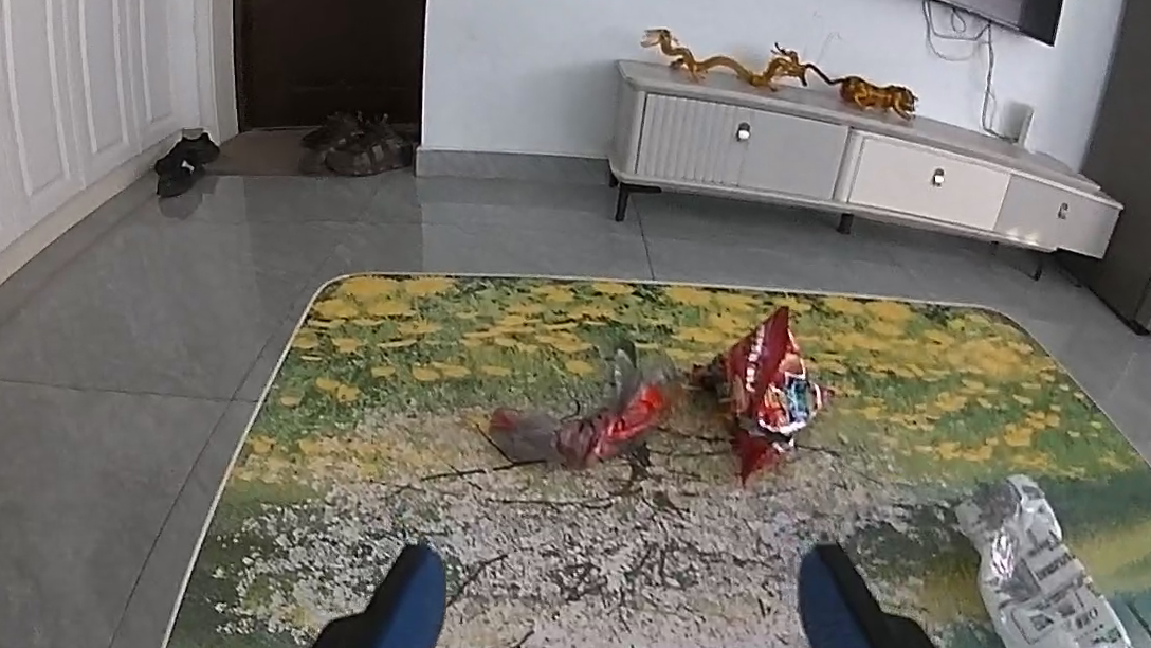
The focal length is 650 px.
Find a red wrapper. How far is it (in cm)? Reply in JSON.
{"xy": [765, 382], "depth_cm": 32.1}
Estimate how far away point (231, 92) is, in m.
2.125
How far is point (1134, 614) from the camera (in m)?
0.257
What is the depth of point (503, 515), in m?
0.287
